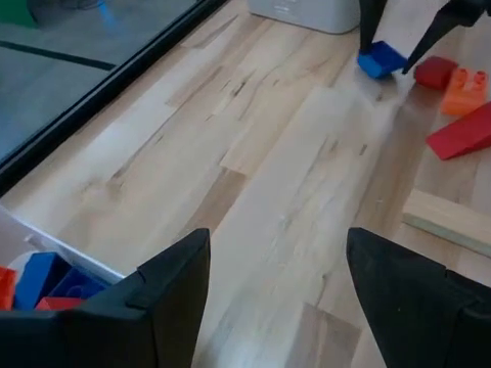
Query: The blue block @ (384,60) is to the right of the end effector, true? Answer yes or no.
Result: Yes
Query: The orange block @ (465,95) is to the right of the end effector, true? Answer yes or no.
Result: Yes
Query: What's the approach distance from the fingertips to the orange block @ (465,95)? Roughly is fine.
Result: About 22 centimeters
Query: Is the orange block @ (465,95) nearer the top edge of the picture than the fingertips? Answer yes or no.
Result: Yes
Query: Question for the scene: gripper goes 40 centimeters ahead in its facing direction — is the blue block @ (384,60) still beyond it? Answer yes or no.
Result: No
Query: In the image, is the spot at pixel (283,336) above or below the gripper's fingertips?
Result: Below
